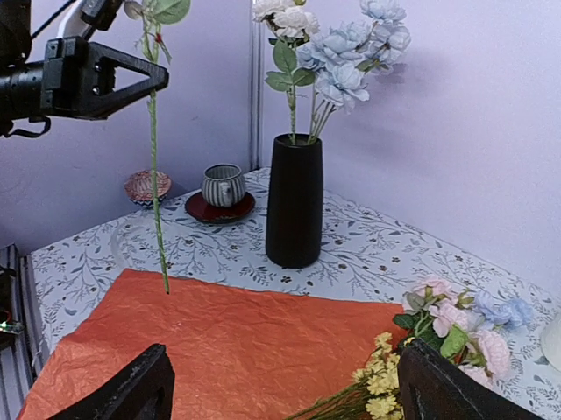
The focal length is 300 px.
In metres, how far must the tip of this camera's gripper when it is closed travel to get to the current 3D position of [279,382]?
0.268

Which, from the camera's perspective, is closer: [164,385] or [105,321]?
[164,385]

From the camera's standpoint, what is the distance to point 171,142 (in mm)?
723

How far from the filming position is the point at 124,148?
2.084 feet

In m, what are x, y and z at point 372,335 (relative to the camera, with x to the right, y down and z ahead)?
(0.126, 0.176, 0.375)

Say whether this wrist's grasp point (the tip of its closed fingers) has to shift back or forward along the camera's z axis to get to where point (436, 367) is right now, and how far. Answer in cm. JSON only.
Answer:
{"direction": "back", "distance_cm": 2.2}

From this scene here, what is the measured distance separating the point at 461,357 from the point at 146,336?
1.343ft

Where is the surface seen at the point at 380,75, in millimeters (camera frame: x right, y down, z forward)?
(211, -283, 568)

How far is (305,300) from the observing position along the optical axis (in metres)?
0.436

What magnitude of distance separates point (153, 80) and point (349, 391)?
0.362 m

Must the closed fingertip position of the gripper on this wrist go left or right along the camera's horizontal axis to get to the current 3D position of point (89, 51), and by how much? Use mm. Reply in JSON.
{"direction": "left", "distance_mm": 167}

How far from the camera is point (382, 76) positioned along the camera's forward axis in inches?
22.31

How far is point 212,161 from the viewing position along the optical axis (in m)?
0.840

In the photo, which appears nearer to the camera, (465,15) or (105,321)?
(105,321)

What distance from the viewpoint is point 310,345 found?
1.192ft

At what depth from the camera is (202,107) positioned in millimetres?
746

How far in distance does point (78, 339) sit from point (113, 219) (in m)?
0.417

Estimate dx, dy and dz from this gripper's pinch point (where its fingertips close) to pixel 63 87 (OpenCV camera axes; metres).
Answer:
(-0.179, -0.152, 0.091)

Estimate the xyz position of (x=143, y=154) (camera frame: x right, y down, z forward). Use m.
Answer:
(-0.344, -0.134, 0.680)

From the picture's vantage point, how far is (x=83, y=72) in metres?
0.198

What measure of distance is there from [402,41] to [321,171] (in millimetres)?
244

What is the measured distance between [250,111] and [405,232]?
55.8 centimetres

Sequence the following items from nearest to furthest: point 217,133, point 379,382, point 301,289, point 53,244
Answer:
point 379,382 → point 301,289 → point 53,244 → point 217,133

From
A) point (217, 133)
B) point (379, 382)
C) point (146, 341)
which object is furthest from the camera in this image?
point (217, 133)

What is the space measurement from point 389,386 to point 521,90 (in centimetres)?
51.1

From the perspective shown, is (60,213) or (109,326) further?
(60,213)

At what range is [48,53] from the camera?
0.170 metres
